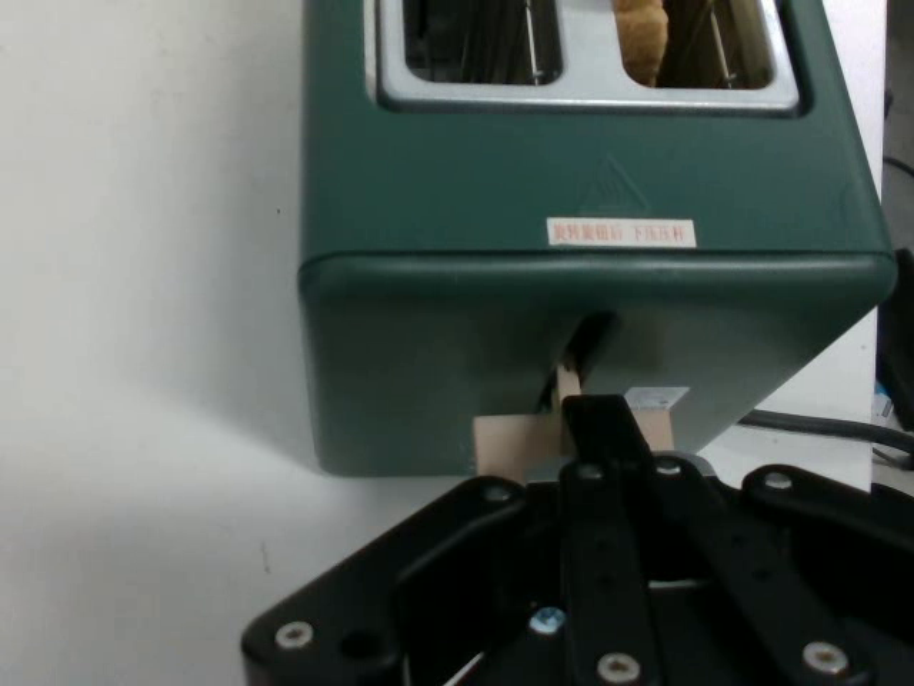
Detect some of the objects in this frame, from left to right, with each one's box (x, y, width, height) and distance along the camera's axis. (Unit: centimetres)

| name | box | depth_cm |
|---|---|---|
| green toaster | [298, 0, 597, 476] | 17.2 |
| bread slice | [616, 0, 52, 87] | 20.2 |

